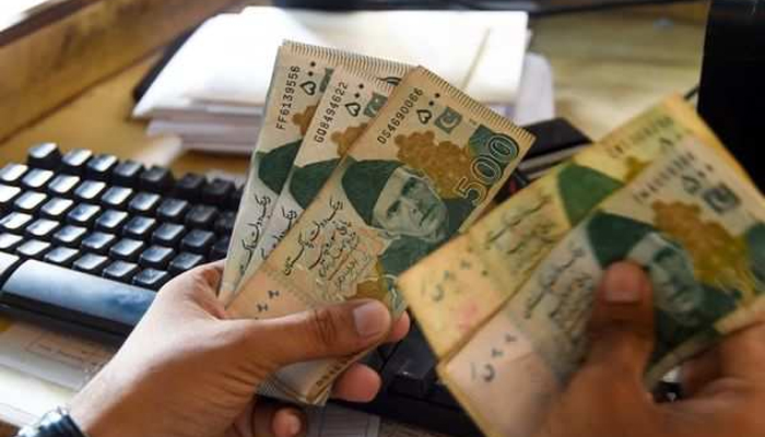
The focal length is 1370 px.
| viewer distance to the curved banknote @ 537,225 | 19.9 inches. |
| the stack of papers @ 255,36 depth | 34.4 inches. |
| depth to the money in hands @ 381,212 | 22.6 inches. |
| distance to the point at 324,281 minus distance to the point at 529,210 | 3.1 inches. |
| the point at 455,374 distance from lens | 20.1 inches. |
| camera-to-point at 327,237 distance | 22.8 inches. |
